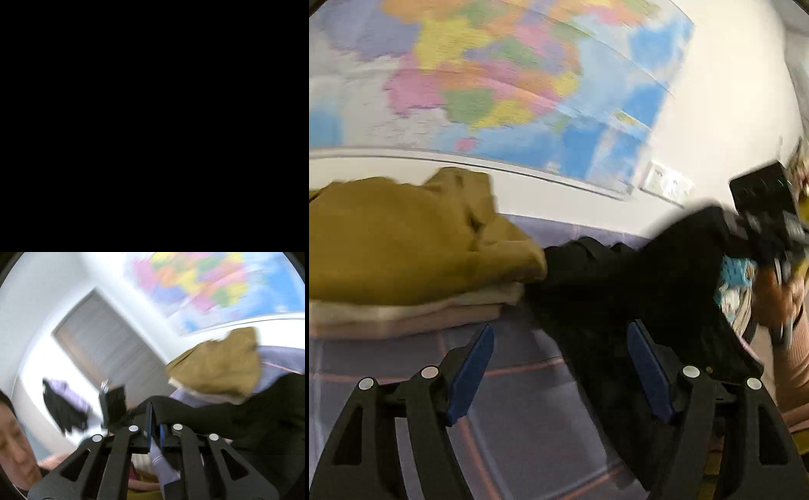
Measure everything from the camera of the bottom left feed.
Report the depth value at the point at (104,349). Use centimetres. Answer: The point at (104,349) sits about 135.5 cm away.
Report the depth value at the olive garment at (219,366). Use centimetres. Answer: The olive garment at (219,366) sits about 29.7 cm away.
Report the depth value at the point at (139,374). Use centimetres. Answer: The point at (139,374) sits about 151.4 cm away.
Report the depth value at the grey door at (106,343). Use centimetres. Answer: The grey door at (106,343) sits about 135.4 cm away.
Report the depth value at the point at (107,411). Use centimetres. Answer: The point at (107,411) sits about 24.6 cm away.
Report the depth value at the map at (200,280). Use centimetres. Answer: The map at (200,280) sits about 27.3 cm away.
